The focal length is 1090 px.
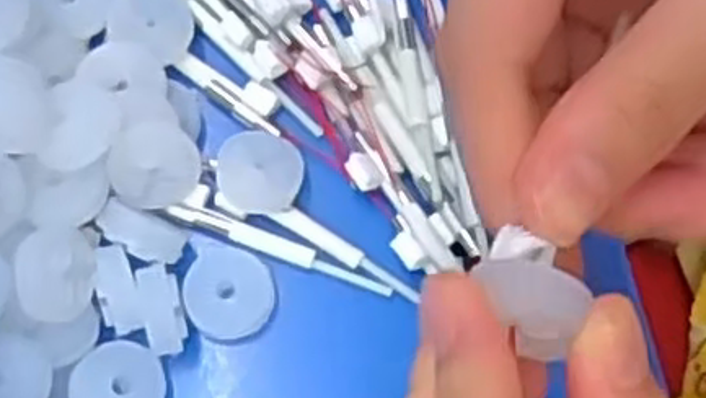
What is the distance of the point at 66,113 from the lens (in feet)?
0.79

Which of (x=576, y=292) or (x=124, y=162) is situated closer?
(x=576, y=292)

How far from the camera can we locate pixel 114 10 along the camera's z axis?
0.889 feet

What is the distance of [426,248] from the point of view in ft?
0.83

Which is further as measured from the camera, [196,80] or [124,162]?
[196,80]

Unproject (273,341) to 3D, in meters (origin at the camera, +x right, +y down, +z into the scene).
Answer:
(-0.019, 0.034, 0.257)

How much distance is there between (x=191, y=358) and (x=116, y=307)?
0.02 meters

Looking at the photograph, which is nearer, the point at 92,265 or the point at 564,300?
the point at 564,300

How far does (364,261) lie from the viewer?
0.26 m

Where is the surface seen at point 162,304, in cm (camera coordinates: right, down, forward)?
(-4.3, 2.4, 24.7)

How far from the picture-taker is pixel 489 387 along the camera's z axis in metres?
0.15

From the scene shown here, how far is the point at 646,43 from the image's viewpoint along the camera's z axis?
0.17m

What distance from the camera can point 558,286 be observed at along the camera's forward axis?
0.16 metres

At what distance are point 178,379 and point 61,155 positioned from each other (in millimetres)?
58

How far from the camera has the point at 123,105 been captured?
250 mm

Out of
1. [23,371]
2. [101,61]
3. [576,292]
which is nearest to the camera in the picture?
[576,292]

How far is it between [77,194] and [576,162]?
122 millimetres

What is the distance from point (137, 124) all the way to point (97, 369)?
0.06 m

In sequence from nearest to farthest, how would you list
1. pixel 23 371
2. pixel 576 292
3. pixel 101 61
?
pixel 576 292 → pixel 23 371 → pixel 101 61

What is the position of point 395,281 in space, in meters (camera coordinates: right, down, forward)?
(0.010, 0.019, 0.257)

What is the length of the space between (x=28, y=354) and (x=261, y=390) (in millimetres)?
53

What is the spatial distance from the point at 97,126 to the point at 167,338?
0.165ft

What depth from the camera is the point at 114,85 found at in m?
0.26
